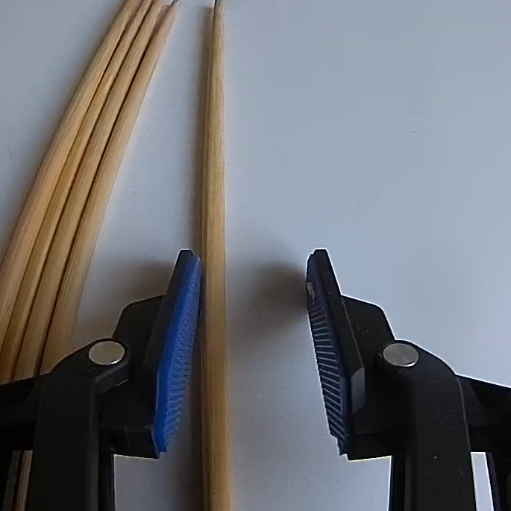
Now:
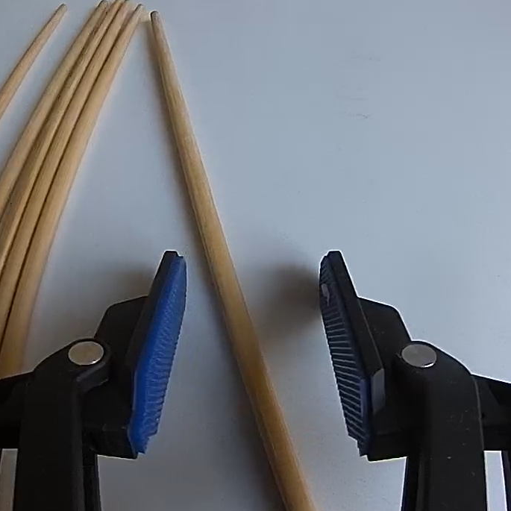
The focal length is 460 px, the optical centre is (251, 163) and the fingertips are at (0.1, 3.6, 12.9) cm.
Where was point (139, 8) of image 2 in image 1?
[173, 0]
